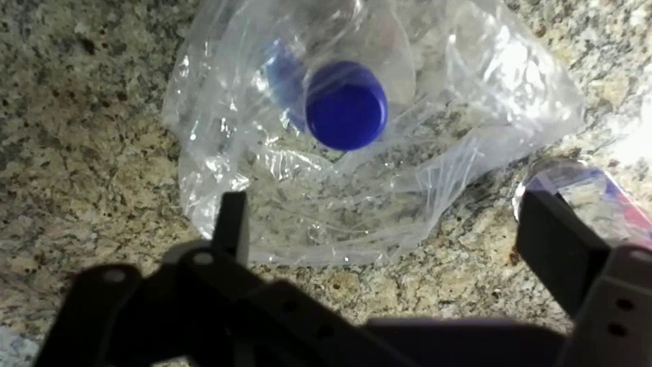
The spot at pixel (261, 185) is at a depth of 40.0 cm.
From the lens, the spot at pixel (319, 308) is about 9.3 cm away.
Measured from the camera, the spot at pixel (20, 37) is 33.7 cm away.
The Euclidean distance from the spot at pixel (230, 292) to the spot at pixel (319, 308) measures 2.0 cm.
